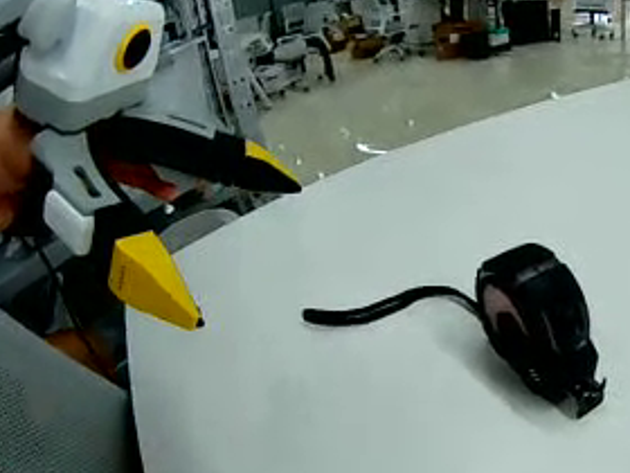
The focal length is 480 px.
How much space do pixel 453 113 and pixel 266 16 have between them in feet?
11.357

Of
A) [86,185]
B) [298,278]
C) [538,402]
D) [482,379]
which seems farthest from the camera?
[298,278]

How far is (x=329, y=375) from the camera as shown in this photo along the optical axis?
35.6cm

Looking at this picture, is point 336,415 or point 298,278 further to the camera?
point 298,278

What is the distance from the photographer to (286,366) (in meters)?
0.380

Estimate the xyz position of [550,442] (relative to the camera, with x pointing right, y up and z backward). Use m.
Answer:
(0.137, -0.125, -0.242)

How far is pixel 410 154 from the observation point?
0.675m

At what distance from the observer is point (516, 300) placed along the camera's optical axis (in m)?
0.258

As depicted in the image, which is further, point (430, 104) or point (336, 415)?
point (430, 104)

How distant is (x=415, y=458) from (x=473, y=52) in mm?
4760

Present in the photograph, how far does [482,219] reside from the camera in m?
0.475

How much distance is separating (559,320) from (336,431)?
0.549ft

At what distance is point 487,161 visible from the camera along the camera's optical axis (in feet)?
1.954

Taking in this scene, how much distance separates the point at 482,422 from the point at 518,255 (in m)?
0.111

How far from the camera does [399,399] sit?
0.314 meters

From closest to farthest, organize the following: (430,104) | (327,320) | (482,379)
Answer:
1. (482,379)
2. (327,320)
3. (430,104)

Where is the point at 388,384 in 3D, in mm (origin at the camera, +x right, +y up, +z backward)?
(50, -106, -329)

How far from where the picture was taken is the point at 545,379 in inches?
10.15

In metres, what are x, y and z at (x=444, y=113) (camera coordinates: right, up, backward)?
(0.826, 0.844, -3.078)

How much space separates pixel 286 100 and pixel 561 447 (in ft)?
15.214

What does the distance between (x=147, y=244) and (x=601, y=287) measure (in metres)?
0.337

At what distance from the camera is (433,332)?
35.9 cm

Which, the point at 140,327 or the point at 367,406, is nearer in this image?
the point at 367,406
